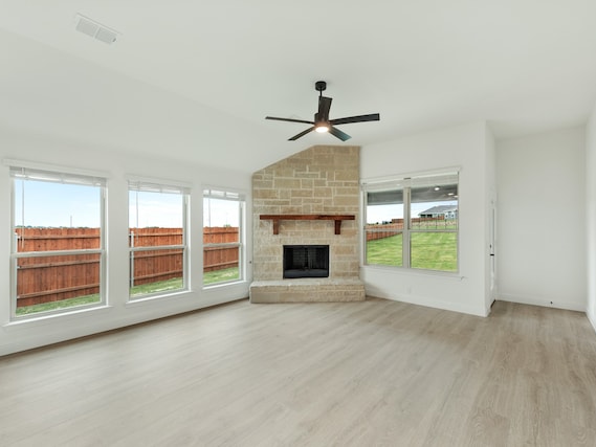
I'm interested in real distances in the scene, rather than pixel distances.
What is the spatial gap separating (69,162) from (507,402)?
5.07 m

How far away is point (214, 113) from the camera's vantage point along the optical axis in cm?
396

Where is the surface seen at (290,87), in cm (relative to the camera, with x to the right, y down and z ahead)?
(-7, -154, 325)

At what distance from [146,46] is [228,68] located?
2.36 ft

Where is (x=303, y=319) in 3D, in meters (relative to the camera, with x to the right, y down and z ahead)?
(0.09, 1.39, 4.16)

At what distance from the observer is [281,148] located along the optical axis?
17.4 feet

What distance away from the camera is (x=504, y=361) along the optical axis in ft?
9.22

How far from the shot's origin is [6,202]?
322 cm

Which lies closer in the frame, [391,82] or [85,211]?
[391,82]

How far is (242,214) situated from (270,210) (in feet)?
1.81

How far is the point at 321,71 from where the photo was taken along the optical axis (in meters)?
2.93

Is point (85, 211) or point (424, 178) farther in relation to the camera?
point (424, 178)

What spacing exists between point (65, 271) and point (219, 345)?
2.19m

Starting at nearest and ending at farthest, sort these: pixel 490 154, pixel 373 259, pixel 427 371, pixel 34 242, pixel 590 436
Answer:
pixel 590 436 → pixel 427 371 → pixel 34 242 → pixel 490 154 → pixel 373 259

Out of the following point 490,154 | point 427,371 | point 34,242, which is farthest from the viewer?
point 490,154

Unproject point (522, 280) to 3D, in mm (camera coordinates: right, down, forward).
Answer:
(3998, 1006, 4948)

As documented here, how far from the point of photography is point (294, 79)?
307 cm

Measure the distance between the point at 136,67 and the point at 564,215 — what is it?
6.37 m

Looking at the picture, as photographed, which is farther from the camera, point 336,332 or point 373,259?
point 373,259

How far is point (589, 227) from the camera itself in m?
4.10

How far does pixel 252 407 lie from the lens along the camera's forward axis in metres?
2.18

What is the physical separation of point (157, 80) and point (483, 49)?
3.21 m

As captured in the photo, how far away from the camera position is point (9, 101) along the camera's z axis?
9.51 feet
